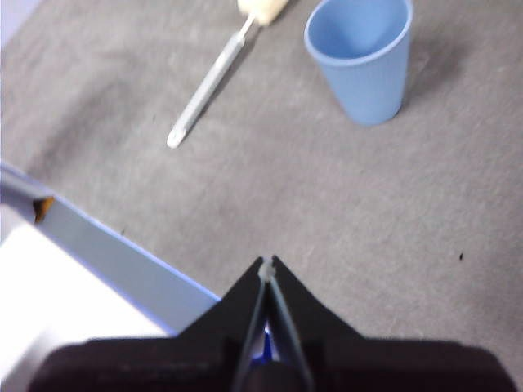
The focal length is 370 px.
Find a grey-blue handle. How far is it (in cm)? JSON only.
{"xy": [194, 106], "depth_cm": 45.6}
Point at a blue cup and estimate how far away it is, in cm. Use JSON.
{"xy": [356, 38], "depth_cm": 33.4}
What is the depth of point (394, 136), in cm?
35.5
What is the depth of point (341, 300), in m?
0.32
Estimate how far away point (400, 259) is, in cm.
31.1
